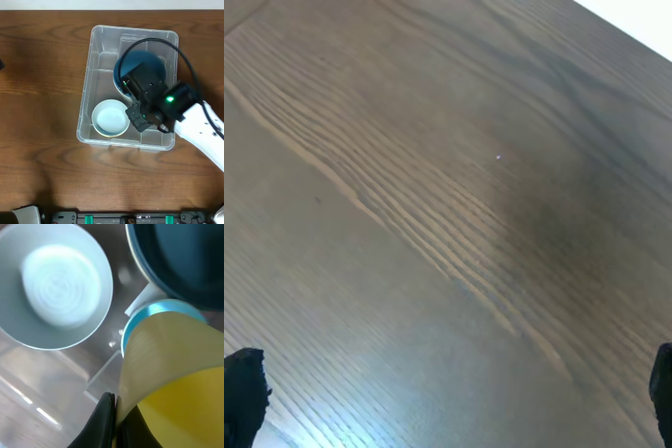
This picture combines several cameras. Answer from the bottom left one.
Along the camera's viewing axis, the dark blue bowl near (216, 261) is 0.235 m out.
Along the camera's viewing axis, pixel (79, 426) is 0.283 m out.
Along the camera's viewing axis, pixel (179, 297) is 0.174 m out.
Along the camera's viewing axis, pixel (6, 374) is 0.271 m out.
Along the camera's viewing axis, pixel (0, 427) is 0.280 m out.
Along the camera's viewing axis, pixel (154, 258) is 0.220 m out.
